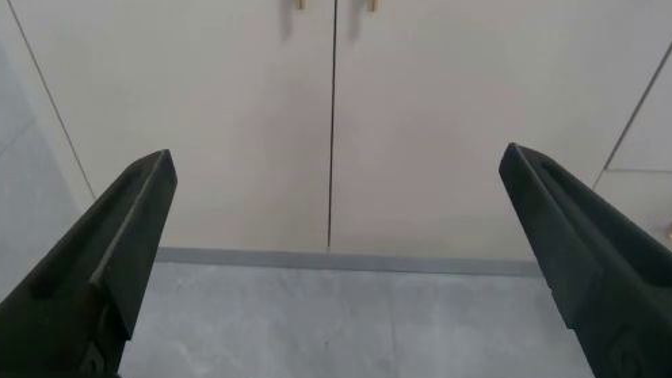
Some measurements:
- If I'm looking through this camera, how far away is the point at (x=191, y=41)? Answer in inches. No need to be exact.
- 22 in.
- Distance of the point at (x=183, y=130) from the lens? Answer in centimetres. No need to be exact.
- 64 cm.
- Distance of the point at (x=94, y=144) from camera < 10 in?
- No.
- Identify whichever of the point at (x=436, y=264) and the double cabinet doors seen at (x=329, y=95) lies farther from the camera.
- The point at (x=436, y=264).
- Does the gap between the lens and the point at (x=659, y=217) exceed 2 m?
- No.
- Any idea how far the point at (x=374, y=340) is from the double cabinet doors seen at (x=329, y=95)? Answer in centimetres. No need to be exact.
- 47 cm.
